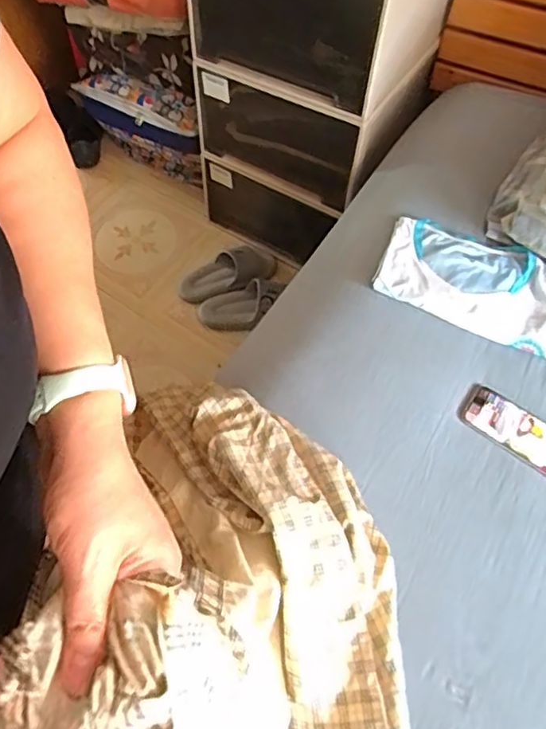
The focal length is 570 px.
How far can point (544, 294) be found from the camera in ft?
3.29

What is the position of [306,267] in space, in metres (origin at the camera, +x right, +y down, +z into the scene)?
(0.061, -0.191, 1.101)

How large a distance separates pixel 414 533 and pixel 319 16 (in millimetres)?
856

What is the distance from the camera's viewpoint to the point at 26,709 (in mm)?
282

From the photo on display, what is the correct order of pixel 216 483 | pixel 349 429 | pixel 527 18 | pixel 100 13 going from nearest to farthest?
pixel 216 483 → pixel 349 429 → pixel 527 18 → pixel 100 13

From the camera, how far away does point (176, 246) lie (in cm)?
164.6

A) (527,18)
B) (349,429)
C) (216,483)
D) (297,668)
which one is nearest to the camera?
(297,668)

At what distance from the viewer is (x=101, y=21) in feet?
4.48

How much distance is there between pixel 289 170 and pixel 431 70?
0.42 meters

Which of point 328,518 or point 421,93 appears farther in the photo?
point 421,93

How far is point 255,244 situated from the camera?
1.62m

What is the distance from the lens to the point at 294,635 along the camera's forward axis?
2.422ft

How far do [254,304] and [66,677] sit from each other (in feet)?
4.14

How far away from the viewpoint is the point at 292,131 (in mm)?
1235

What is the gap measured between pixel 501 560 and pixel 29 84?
79.9 cm

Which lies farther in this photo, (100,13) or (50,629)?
(100,13)

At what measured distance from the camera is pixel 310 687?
0.75 metres

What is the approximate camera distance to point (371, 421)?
910mm

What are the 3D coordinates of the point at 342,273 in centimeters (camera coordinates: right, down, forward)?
(12.0, -16.8, 103.9)

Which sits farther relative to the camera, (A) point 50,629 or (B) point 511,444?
(B) point 511,444

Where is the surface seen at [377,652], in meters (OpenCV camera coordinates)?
(0.112, 0.321, 0.778)

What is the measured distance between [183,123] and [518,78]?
0.80 meters

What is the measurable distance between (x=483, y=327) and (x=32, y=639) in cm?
83.9
